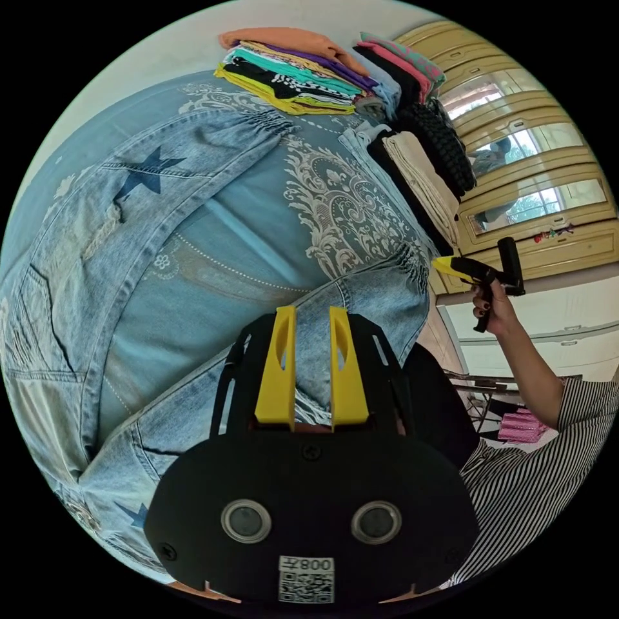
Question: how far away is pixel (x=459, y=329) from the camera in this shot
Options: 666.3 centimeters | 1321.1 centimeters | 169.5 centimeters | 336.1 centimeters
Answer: 169.5 centimeters

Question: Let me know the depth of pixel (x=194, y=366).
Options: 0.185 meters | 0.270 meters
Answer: 0.185 meters

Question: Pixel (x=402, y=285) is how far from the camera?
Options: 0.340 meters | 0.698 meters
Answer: 0.340 meters

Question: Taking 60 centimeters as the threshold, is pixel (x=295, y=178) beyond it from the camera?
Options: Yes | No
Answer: No

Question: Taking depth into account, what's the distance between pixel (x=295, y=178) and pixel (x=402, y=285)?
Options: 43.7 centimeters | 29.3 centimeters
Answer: 29.3 centimeters

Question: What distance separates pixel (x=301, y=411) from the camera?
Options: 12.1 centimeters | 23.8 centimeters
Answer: 23.8 centimeters

